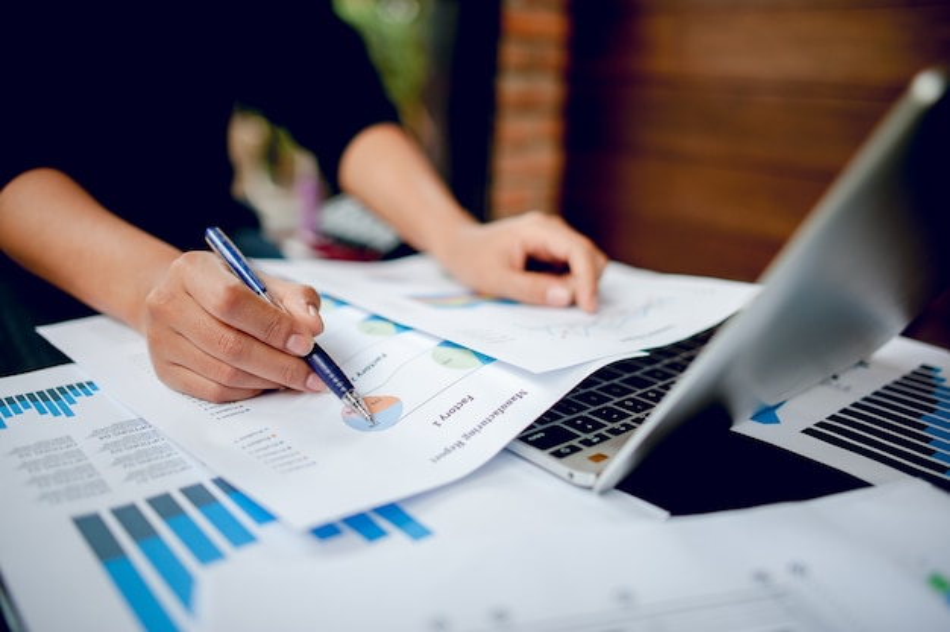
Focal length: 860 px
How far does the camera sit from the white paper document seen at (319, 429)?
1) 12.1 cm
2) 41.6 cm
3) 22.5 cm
2)
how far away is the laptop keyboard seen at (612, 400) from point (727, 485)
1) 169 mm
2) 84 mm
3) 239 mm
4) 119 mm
2)
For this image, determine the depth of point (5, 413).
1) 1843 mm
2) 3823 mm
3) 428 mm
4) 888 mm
3)
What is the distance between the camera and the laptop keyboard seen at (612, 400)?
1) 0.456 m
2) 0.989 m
1)
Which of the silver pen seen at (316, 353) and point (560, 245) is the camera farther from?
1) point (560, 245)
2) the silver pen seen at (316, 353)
1)
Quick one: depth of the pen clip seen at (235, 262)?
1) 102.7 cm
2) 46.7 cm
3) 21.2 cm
2)
